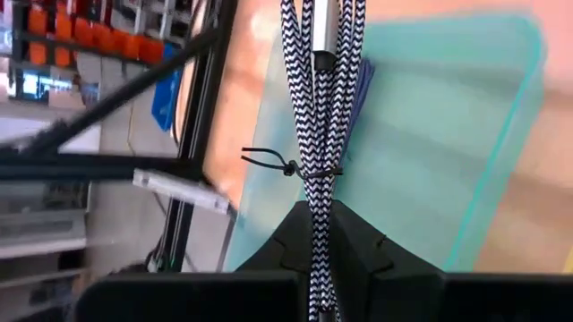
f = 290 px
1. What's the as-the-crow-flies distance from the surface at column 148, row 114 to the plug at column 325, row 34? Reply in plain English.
The direct distance between the surface at column 148, row 114 and the plug at column 325, row 34 works out to 399.3 centimeters.
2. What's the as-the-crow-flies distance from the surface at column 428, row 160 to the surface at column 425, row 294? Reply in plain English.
The direct distance between the surface at column 428, row 160 and the surface at column 425, row 294 works out to 19.3 centimeters.
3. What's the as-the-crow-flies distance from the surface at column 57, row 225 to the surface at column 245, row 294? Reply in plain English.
The direct distance between the surface at column 57, row 225 and the surface at column 245, row 294 works out to 620.5 centimeters.
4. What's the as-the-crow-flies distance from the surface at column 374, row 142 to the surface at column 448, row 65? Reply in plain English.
The direct distance between the surface at column 374, row 142 and the surface at column 448, row 65 works out to 7.8 centimeters.
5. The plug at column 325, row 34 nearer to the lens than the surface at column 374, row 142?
Yes.
